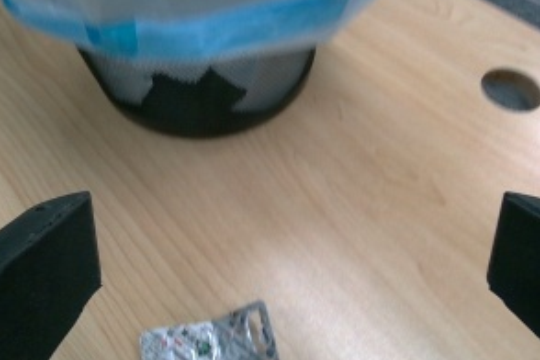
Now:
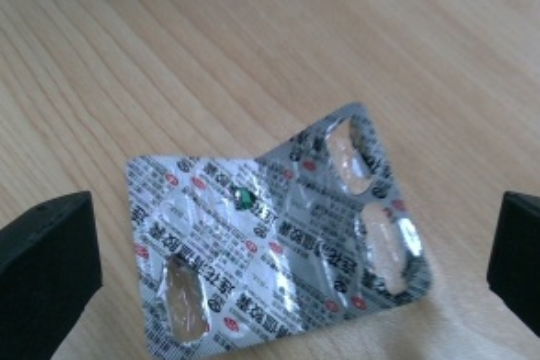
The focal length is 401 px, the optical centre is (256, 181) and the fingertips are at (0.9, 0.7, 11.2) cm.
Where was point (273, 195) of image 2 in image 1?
[220, 345]
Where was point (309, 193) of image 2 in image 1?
[238, 348]
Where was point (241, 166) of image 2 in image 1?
[203, 326]
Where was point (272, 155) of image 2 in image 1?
[220, 320]
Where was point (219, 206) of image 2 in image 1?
[189, 355]
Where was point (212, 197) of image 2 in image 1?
[185, 350]
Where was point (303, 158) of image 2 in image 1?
[235, 327]
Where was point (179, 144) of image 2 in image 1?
[168, 309]
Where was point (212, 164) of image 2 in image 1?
[185, 329]
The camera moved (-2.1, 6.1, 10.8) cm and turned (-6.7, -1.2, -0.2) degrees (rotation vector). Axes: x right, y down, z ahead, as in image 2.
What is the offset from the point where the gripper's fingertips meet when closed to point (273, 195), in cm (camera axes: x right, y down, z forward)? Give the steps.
In image 1: (220, 345)
Lens distortion: small
Without the rotation = (220, 345) rotated by (6.7, 1.2, 0.2) degrees = (229, 292)
Shift in y = 292 - 195 = 97 px
Pixels from centre = 292 - 181 = 111 px
Depth = (focal length * move down - pixels from centre * move ahead) / shift = (401 * 6.1 - 111 * 10.8) / 97 = (2446.1 - 1198.8) / 97 = 1247.3 / 97 = 12.9 cm
Right of the camera = (x - centre x) * depth / focal length = (273 - 256) * 12.9 / 401 = 0.5 cm
Down from the camera = (y - centre y) * depth / focal length = (195 - 181) * 12.9 / 401 = 0.5 cm
Offset = (right, down, depth) - fingertips = (0.5, 0.5, 12.9) - (0.9, 0.7, 11.2) = (-0.4, -0.2, 1.7) cm
Would closing now pinch that exact spot? no
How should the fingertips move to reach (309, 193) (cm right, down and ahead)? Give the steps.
In image 1: (238, 348)
Lens distortion: small
Without the rotation = (238, 348) rotated by (6.7, 1.2, 0.2) degrees = (246, 295)
Shift in y = 295 - 193 = 102 px
Pixels from centre = 295 - 181 = 114 px
Depth = (focal length * move down - pixels from centre * move ahead) / shift = (401 * 6.1 - 114 * 10.8) / 102 = (2446.1 - 1231.2) / 102 = 1214.9 / 102 = 11.9 cm
Right of the camera = (x - centre x) * depth / focal length = (309 - 256) * 11.9 / 401 = 1.6 cm
Down from the camera = (y - centre y) * depth / focal length = (193 - 181) * 11.9 / 401 = 0.4 cm
Offset = (right, down, depth) - fingertips = (1.6, 0.4, 11.9) - (0.9, 0.7, 11.2) = (0.7, -0.3, 0.7) cm
Would closing now pinch that exact spot? maybe
